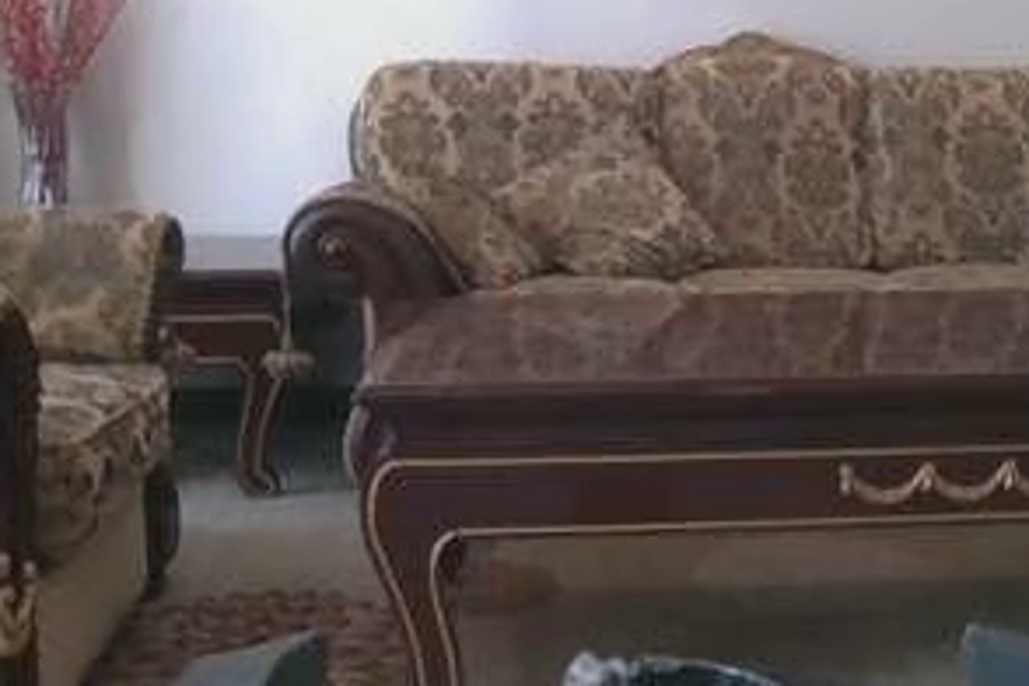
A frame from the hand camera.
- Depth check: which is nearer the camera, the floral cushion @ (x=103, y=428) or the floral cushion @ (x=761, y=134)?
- the floral cushion @ (x=103, y=428)
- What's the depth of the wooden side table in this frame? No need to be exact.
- 292 cm
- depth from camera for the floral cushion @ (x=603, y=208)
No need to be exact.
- 324 cm
